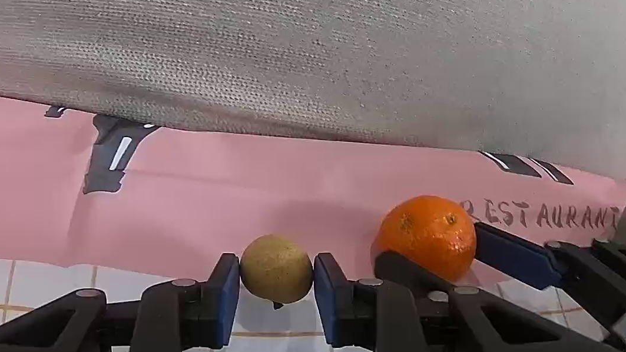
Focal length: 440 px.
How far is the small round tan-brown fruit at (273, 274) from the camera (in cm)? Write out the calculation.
Physical span ≈ 2.2 cm
Edge pixels: (262, 298), (291, 241)
Apparent span = √((291 - 262)² + (298 - 241)²) = 64 px
Distance = focal length · physical span / apparent span = 440 · 2.2 / 64 = 15.1 cm
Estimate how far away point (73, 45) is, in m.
0.237
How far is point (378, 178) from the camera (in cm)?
24.9
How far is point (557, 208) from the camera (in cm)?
26.2
